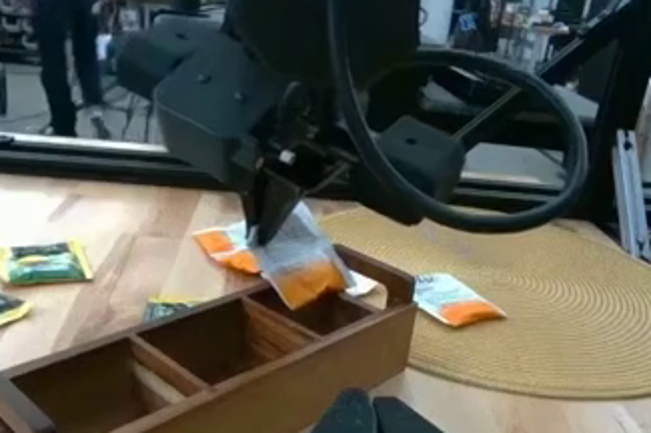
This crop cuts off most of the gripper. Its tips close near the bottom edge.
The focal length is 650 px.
Say whether the box @ (183,393) is less than 0.16 m from the pincer tips.
A) Yes B) No
=> B) No
